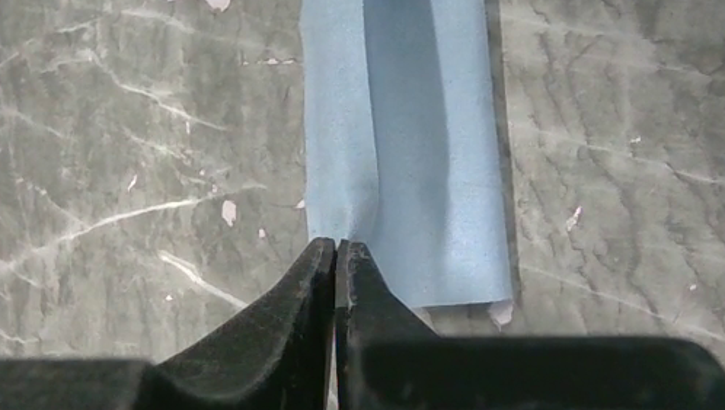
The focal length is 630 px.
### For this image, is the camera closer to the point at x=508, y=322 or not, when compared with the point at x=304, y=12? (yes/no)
yes

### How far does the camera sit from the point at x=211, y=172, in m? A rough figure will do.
0.22

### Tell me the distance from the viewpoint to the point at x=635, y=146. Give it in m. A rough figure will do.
0.16

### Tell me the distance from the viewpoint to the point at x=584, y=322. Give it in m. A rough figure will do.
0.16

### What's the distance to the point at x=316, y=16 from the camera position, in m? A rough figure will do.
0.19

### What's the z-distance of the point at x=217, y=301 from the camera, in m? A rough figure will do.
0.21

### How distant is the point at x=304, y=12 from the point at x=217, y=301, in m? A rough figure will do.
0.10

